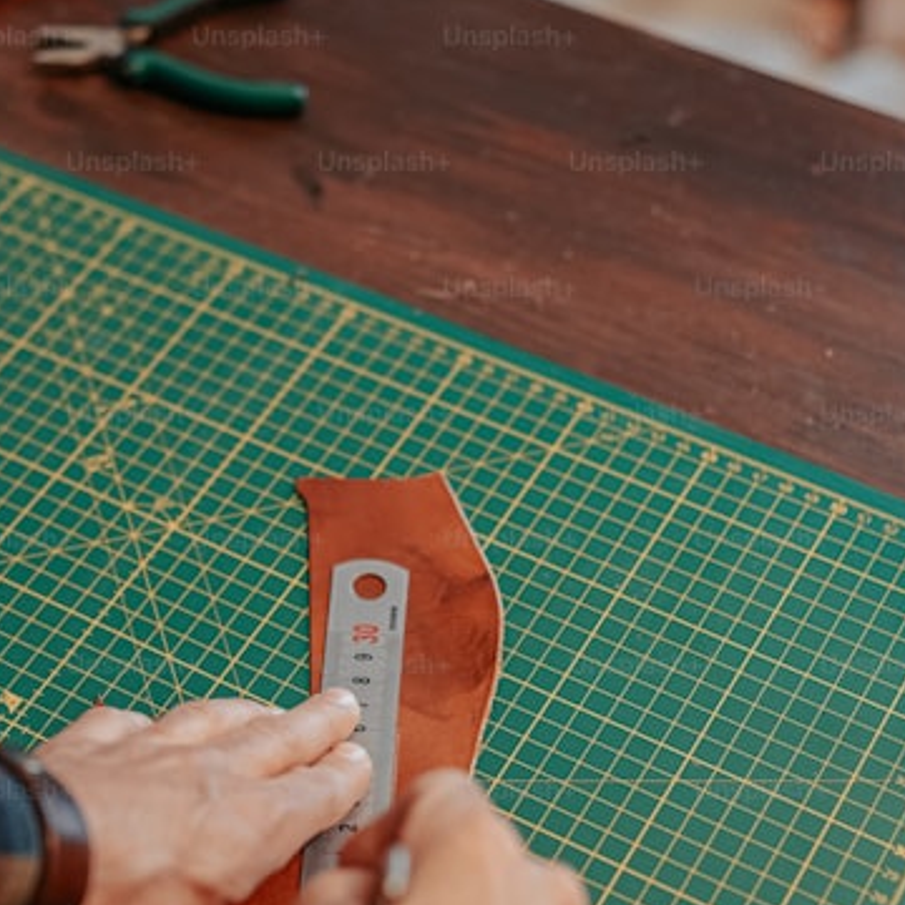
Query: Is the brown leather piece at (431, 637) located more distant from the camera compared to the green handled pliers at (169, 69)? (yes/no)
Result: no
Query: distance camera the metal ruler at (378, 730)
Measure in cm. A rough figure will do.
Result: About 78 cm from the camera.
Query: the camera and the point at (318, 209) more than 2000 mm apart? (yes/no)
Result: no
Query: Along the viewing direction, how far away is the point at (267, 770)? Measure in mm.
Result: The camera is 738 mm from the point at (267, 770).
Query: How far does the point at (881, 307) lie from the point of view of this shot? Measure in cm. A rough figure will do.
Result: It's roughly 90 cm from the lens.
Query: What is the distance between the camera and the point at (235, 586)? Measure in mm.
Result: Roughly 828 mm.
